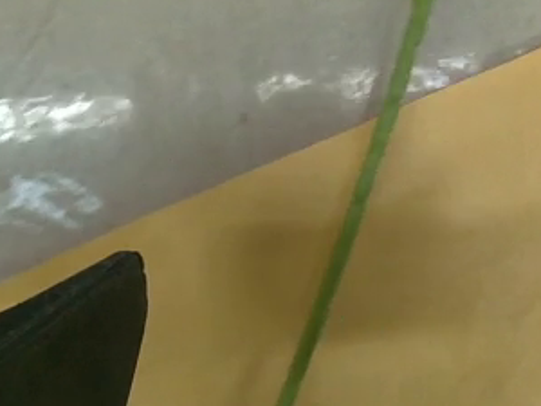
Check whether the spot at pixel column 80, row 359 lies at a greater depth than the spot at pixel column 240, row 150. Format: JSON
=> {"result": false}
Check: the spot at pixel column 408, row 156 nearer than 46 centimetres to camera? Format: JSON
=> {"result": true}
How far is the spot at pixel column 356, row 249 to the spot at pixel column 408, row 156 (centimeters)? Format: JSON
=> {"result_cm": 3.0}
